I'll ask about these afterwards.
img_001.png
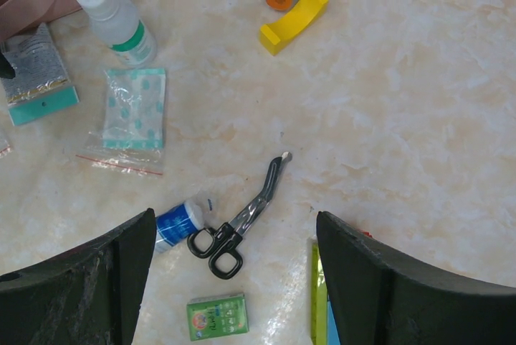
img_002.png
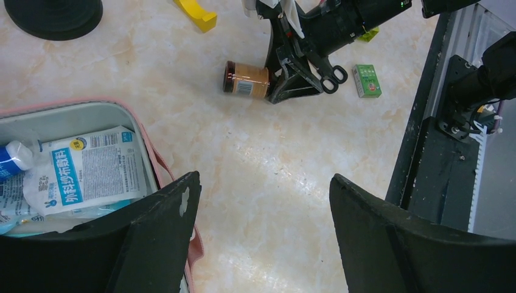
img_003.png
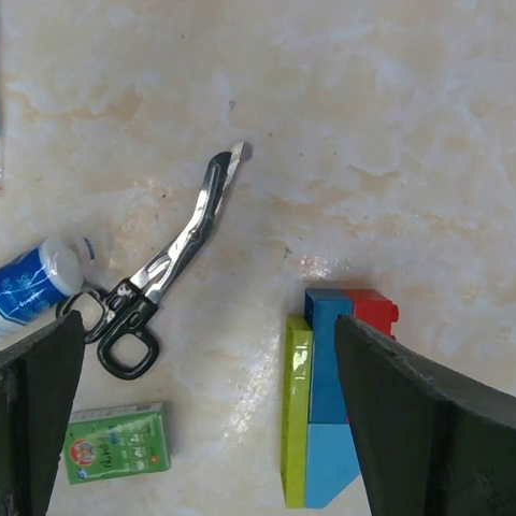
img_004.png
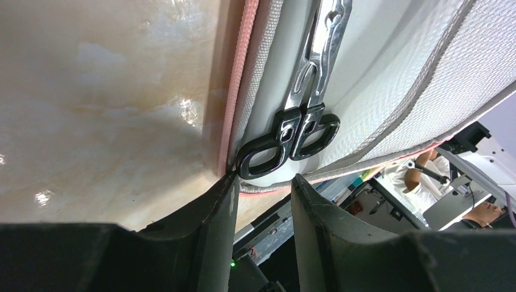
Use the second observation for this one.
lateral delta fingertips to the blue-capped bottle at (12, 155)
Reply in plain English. Seen from the wrist camera, the blue-capped bottle at (12, 155) is offset from the fingertips by 23.6 centimeters left.
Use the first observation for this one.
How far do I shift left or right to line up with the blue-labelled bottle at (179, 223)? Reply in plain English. For the fingers to line up with the blue-labelled bottle at (179, 223), the hand should shift 5.7 centimeters left.
